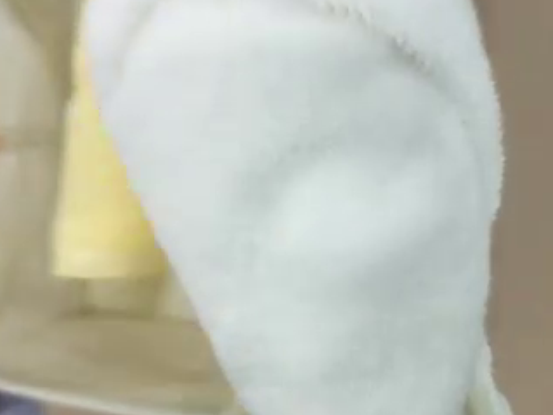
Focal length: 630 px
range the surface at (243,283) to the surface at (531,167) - 12.3 inches.
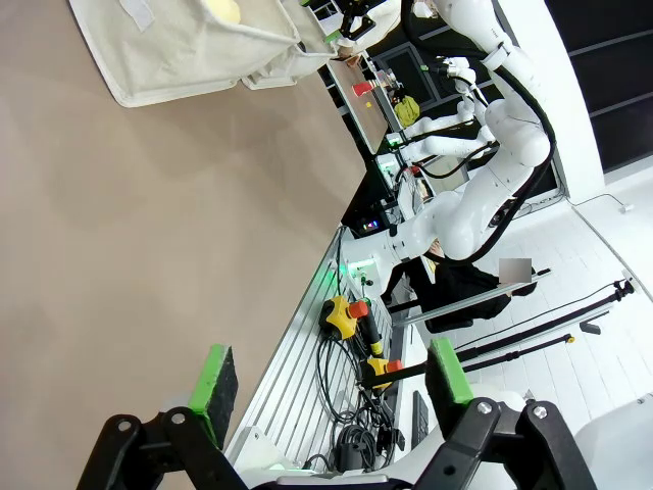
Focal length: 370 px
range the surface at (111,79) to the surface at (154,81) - 1.9 inches.
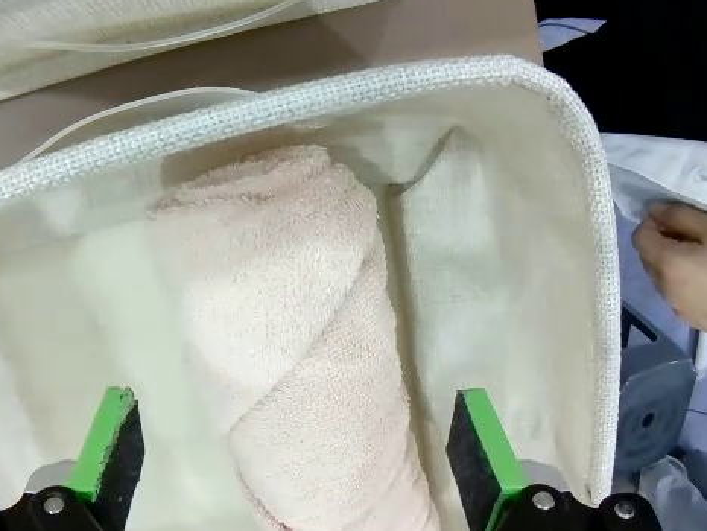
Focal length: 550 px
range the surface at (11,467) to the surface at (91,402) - 1.9 inches.
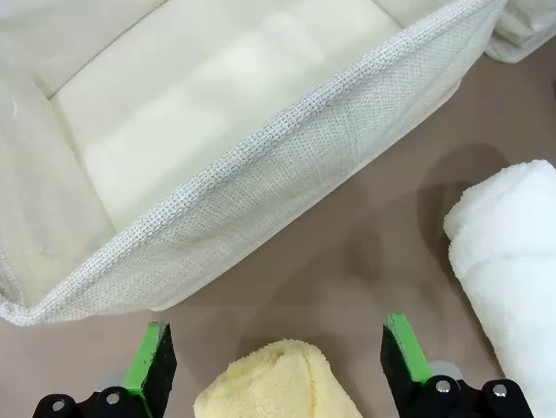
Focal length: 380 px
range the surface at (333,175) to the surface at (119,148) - 6.4 inches.
